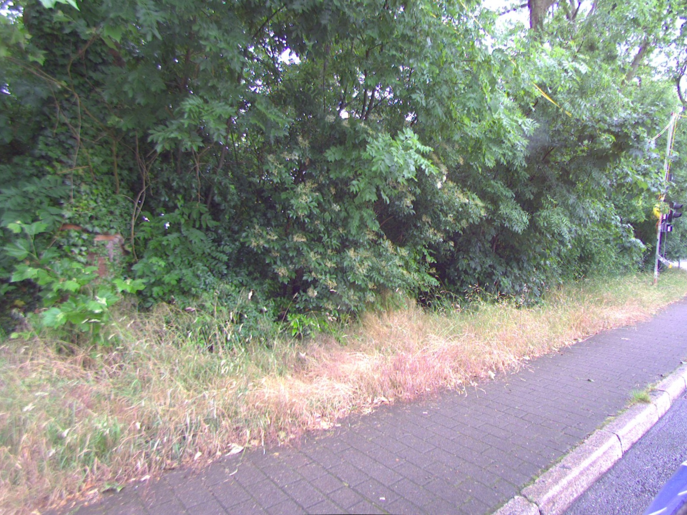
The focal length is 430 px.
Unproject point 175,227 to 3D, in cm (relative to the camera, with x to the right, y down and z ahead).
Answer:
(-175, -30, 449)

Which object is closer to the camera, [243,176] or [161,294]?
[161,294]

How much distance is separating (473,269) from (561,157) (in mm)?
2840

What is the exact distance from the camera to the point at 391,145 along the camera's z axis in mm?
3669

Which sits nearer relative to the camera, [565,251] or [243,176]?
[243,176]

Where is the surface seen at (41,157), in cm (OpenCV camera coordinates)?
(-269, -86, 386)

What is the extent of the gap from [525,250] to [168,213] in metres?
7.25

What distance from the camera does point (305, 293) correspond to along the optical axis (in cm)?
487

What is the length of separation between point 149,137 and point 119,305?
5.23 feet

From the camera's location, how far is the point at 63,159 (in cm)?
389

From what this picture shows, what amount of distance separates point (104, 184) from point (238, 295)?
5.35 ft

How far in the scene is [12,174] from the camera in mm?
3818

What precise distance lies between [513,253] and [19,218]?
9.29m

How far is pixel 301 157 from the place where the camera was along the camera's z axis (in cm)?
439

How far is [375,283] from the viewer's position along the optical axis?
17.7ft

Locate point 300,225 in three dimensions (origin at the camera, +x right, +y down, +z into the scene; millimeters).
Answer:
(-506, -368, 5037)

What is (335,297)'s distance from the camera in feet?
16.4

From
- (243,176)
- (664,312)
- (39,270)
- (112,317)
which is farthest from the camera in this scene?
(664,312)

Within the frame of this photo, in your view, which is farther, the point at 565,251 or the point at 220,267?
the point at 565,251

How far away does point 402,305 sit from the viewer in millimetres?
6308

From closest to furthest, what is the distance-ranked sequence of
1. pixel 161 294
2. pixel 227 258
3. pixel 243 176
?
1. pixel 161 294
2. pixel 243 176
3. pixel 227 258

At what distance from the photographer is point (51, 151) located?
3830mm

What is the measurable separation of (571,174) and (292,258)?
554 cm
